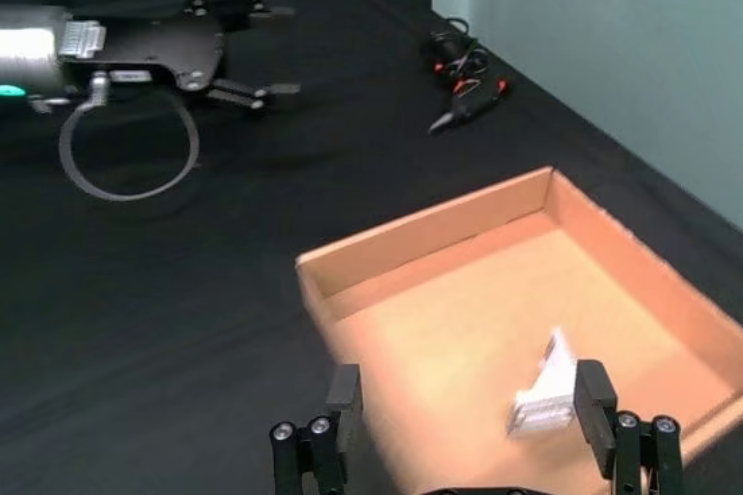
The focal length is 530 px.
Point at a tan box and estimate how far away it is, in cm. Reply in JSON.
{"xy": [447, 297], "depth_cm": 35.5}
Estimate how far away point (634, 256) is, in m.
0.353
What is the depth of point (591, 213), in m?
0.378
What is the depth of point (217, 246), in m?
0.377
